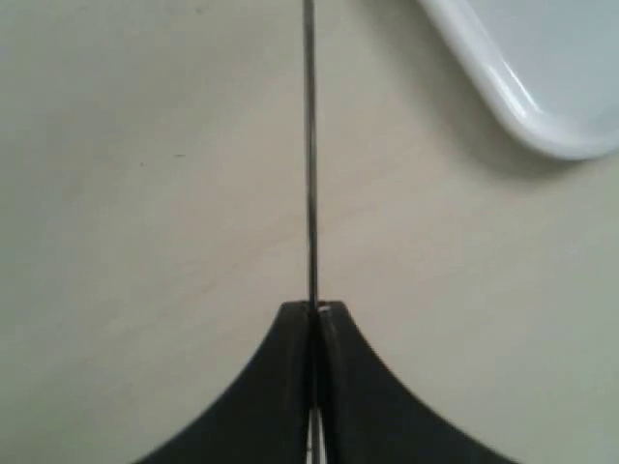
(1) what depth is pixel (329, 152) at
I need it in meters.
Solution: 0.199 m
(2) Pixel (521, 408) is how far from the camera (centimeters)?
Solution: 18.2 cm
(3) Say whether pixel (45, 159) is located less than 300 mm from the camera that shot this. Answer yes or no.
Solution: yes
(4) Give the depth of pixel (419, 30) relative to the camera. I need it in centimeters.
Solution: 19.9 cm
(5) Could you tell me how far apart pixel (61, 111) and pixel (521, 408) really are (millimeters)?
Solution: 228 mm
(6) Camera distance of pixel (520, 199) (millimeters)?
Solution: 188 mm
